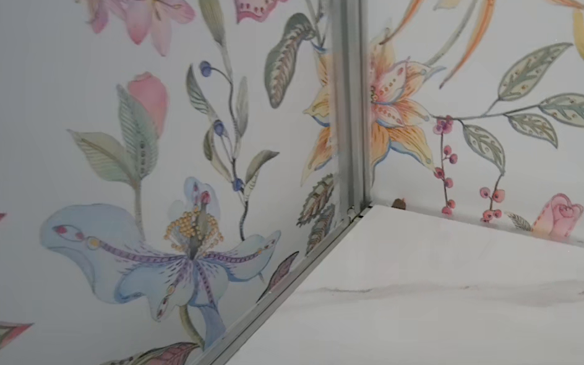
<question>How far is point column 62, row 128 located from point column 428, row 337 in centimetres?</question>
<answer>I get 29.7 cm.</answer>
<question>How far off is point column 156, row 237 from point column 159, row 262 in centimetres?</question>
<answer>About 2.1 cm, straight-line.</answer>
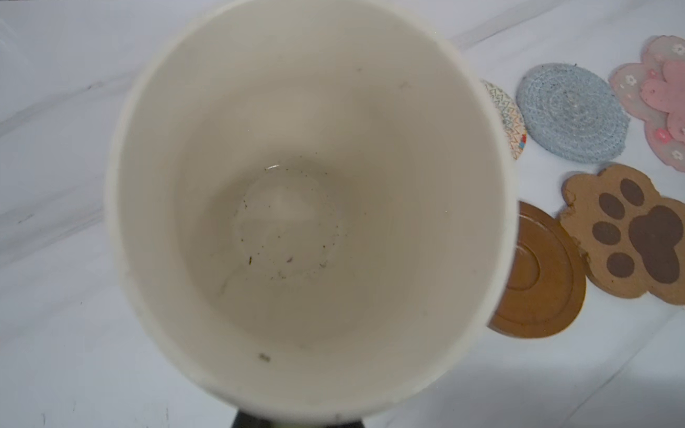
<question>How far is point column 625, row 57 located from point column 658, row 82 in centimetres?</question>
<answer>I get 4.0 cm.</answer>
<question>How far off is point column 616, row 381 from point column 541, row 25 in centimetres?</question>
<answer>About 34.0 cm, straight-line.</answer>
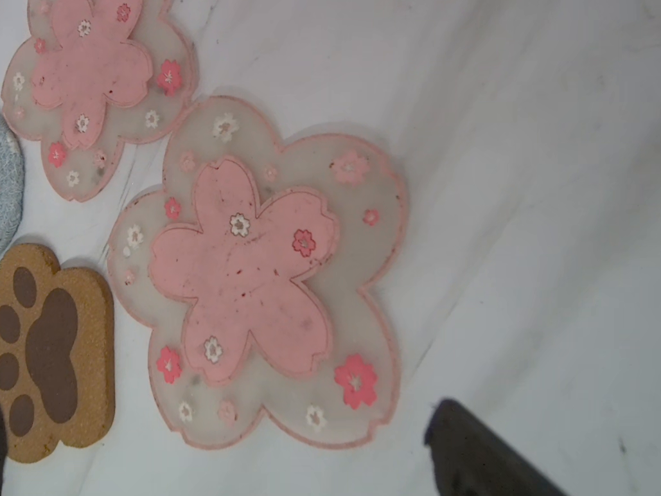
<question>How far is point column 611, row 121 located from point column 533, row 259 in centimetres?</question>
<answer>I get 4.9 cm.</answer>
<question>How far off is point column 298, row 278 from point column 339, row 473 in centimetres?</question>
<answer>About 7.3 cm, straight-line.</answer>
